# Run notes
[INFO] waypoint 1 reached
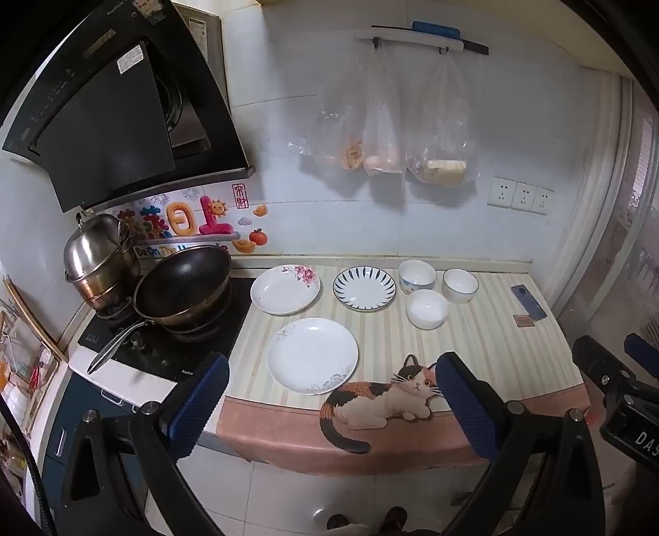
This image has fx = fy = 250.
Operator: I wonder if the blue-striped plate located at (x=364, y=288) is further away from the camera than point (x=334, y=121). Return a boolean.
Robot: true
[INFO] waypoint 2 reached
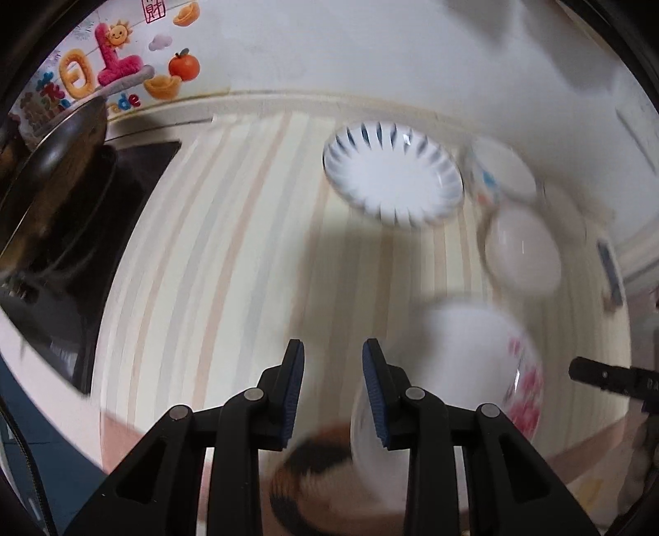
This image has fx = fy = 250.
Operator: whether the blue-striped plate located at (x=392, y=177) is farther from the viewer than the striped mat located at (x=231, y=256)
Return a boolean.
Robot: true
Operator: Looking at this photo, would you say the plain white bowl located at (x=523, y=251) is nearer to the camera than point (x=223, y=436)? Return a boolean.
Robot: false
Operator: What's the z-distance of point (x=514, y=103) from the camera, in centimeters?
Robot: 23.7 centimetres
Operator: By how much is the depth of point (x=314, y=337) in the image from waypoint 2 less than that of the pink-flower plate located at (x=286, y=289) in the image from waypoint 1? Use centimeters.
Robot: 51.8 centimetres
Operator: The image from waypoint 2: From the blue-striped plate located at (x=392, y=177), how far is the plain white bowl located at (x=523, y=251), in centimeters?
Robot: 21.5 centimetres
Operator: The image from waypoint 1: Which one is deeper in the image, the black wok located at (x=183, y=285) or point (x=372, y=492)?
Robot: point (x=372, y=492)
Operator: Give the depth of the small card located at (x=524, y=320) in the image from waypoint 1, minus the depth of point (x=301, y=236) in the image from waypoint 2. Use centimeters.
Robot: 32.6 centimetres
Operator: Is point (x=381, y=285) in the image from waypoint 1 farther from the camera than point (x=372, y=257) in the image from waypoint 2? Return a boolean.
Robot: true
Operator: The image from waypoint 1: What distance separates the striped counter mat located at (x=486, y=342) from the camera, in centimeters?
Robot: 57.0 centimetres
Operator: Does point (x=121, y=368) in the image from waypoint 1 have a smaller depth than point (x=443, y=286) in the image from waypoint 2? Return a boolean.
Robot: false
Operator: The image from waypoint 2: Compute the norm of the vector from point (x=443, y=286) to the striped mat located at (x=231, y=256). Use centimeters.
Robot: 24.5 centimetres
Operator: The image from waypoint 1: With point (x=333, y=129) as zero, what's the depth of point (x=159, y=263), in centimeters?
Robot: 18.4 centimetres
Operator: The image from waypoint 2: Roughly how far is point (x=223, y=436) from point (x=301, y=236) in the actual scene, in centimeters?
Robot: 24.3 centimetres
